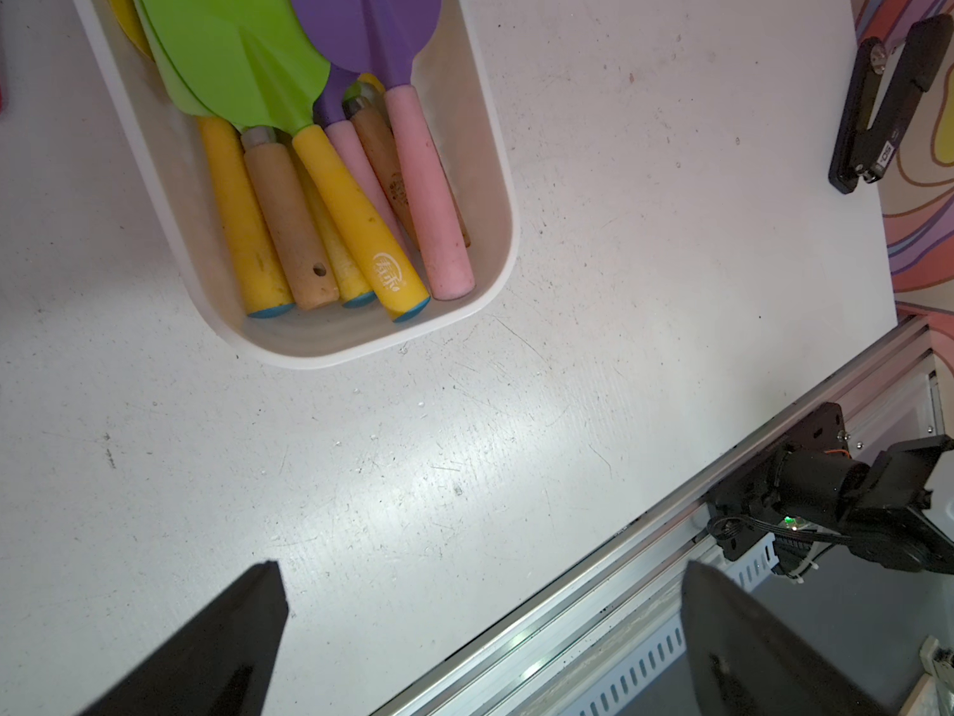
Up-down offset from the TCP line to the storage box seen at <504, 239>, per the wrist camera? Just 3.2cm up.
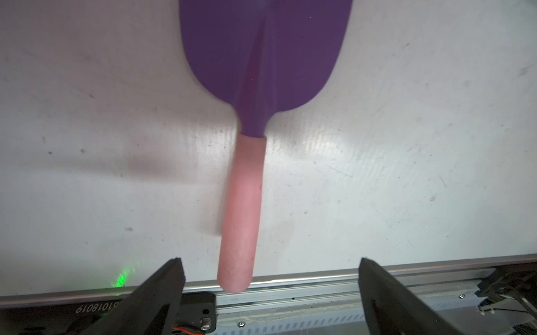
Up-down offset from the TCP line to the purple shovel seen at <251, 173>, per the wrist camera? Just 3.6cm up.
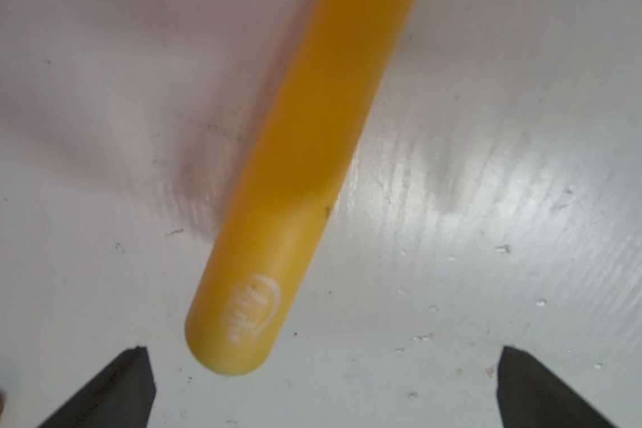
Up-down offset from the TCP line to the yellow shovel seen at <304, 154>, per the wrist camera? Just 5.2cm up.
